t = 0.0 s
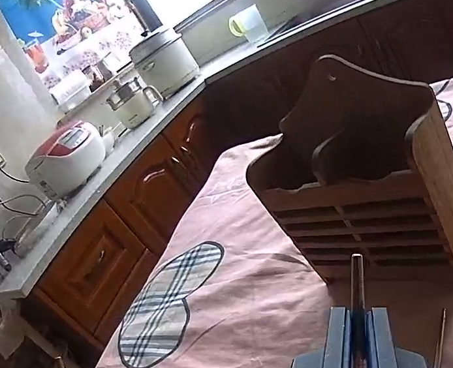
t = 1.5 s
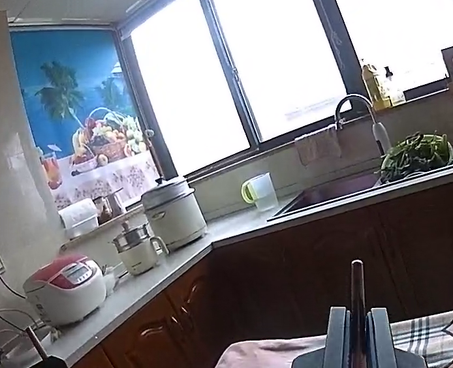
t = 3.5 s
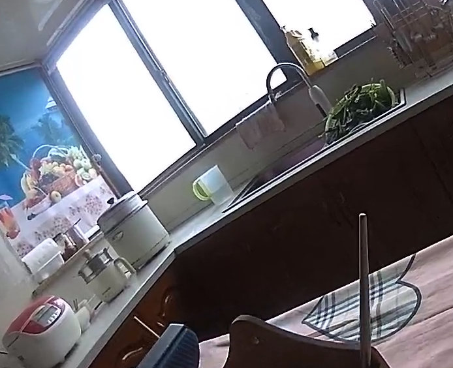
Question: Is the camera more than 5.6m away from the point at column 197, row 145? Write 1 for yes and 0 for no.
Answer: 0

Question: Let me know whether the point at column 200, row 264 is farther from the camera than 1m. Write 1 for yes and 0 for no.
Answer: 1

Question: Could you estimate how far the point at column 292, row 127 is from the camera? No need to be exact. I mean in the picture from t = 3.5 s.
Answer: The point at column 292, row 127 has a depth from the camera of 1.8m.

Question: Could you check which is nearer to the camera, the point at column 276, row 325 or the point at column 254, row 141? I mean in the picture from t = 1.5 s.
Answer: Between the point at column 254, row 141 and the point at column 276, row 325, the nearer to the camera turns out to be the point at column 276, row 325.

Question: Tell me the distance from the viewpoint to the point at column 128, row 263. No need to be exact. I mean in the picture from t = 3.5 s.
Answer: The depth at the point at column 128, row 263 is 1.8m.

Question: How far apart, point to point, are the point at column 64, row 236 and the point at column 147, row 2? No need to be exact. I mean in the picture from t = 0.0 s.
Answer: The point at column 147, row 2 lies at a distance from the point at column 64, row 236 of about 1.9m.

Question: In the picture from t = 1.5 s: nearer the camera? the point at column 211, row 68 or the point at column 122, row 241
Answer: Out of the point at column 211, row 68 and the point at column 122, row 241, closest to the camera is the point at column 122, row 241.

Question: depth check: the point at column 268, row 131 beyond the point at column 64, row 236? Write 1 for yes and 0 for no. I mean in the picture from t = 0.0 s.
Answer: 1

